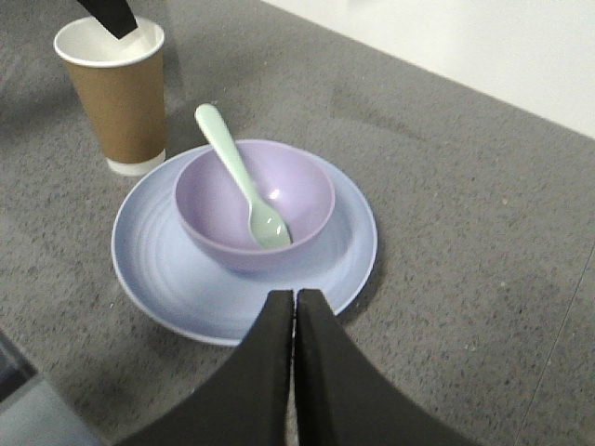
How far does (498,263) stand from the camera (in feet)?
1.37

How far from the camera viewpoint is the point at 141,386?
314 mm

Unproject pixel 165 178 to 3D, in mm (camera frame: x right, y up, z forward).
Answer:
(-122, 26, 430)

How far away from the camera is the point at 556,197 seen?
1.603ft

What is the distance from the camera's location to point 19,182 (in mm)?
438

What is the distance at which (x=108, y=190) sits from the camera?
442 mm

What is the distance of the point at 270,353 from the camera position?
85 millimetres

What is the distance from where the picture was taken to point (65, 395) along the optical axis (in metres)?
0.31

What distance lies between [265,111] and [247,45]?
0.16 meters

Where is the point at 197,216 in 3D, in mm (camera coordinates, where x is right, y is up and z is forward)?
(-85, -8, 392)

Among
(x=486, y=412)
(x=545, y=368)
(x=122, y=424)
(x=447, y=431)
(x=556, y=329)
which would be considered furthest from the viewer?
(x=556, y=329)

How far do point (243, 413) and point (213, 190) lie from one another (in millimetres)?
366

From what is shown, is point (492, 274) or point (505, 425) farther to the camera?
point (492, 274)

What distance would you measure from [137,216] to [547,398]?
13.65 inches

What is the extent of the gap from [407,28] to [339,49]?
3.89 inches

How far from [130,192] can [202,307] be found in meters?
0.12

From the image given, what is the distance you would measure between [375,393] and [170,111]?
0.52 m

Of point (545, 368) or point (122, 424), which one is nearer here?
point (122, 424)

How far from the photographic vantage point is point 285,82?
60.6 cm

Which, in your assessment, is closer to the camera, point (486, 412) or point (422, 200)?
point (486, 412)

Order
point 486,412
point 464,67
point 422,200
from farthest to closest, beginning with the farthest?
point 464,67
point 422,200
point 486,412

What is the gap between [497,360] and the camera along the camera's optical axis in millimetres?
350

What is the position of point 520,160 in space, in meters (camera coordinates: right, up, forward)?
(0.252, 0.053, 0.529)
